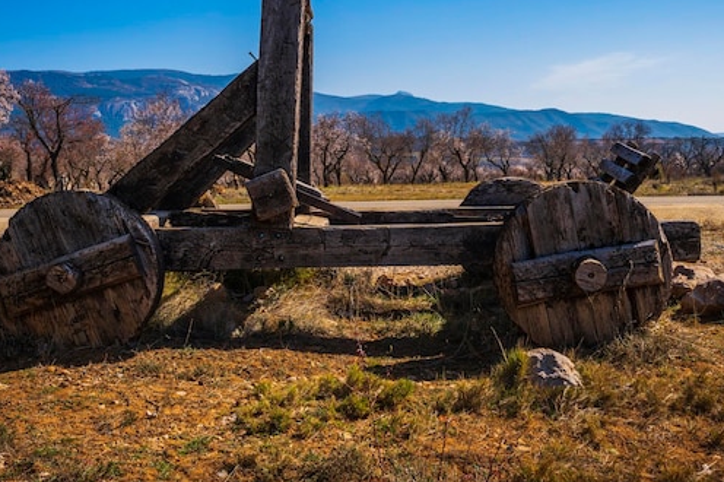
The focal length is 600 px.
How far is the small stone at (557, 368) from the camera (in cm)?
377.1
